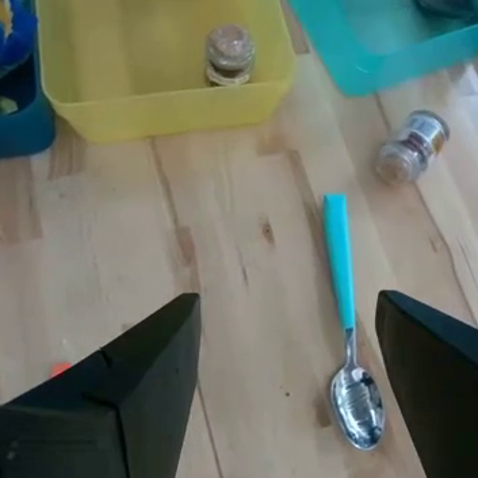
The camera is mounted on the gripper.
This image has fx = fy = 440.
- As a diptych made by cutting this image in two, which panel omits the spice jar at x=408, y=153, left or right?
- Left.
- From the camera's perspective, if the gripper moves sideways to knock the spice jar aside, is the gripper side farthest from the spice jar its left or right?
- Left.
